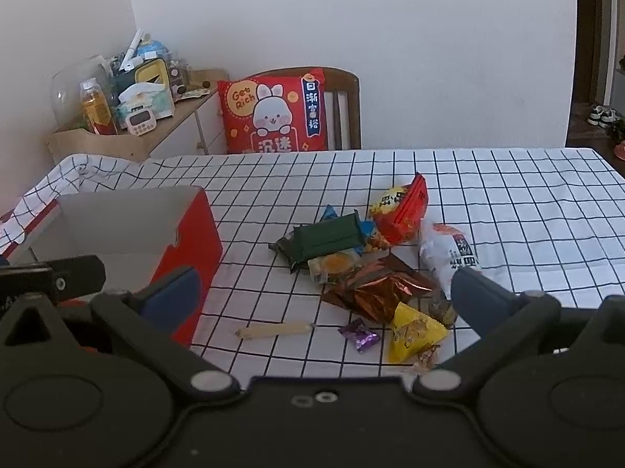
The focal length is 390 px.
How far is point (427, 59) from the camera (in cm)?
124.4
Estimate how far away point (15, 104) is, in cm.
74.2
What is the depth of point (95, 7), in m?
1.025
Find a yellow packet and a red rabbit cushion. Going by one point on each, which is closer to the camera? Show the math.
Yellow packet: pixel (415, 330), depth ≈ 34.7 cm
Red rabbit cushion: pixel (271, 115), depth ≈ 123.9 cm
Compare the depths: 34.7 < 123.9
Answer: yellow packet
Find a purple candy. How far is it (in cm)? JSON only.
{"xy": [357, 333], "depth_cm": 38.2}
